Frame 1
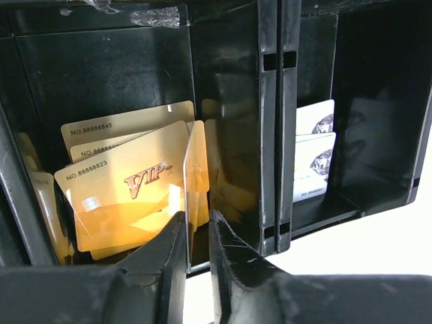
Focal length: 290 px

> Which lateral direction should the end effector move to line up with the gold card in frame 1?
left
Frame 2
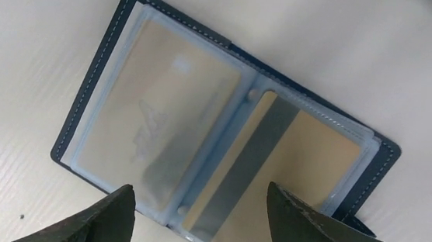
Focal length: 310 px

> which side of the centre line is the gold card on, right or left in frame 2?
right
